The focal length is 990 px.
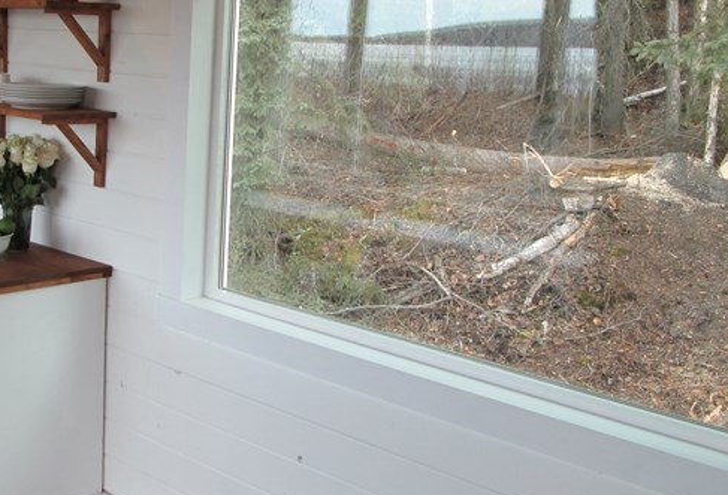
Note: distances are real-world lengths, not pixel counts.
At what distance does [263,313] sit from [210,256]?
26 cm

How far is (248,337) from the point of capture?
2.80 metres

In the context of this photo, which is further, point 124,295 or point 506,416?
point 124,295

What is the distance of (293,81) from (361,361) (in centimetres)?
82

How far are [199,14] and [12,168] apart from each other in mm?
916

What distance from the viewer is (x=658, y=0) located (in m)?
2.12

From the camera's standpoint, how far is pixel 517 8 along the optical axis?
2317mm

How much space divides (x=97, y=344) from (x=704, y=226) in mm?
1941

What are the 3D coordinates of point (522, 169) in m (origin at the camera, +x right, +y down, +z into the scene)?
(0.36, -0.18, 2.36)

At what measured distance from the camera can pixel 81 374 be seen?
10.4 feet

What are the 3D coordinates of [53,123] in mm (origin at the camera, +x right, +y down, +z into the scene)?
(-953, -380, 2943)

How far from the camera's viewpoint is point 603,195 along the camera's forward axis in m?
2.25

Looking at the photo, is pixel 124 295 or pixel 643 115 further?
pixel 124 295

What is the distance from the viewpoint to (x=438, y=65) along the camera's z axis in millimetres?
2471

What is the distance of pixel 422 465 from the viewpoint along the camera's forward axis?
8.06ft

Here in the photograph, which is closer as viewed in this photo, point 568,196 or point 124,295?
point 568,196

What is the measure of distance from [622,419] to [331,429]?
769 millimetres

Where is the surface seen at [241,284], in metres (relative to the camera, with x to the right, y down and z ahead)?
(-0.37, 0.11, 2.98)

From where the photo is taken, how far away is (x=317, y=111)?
276 centimetres

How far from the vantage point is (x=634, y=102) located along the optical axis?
217 cm

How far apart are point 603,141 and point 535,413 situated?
2.01ft
